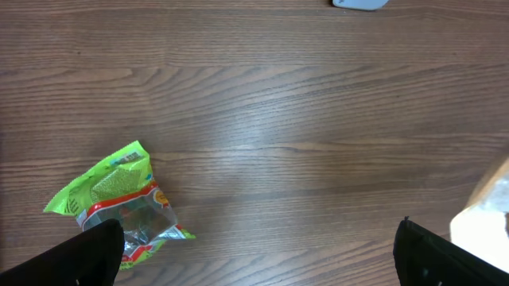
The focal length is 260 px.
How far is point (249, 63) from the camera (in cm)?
39.2
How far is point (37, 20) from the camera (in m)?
0.351
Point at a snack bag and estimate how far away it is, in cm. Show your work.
Location: (115, 193)
Opposite edges: (89, 170), (140, 262)
Span in pixels = sqrt((140 - 89)^2 + (262 - 170)^2) = 105 px
Actual span ≈ 12.7 cm
Distance = focal length * actual span / span in pixels = 260 * 12.7 / 105 = 31.4 cm
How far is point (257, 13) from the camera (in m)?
0.398
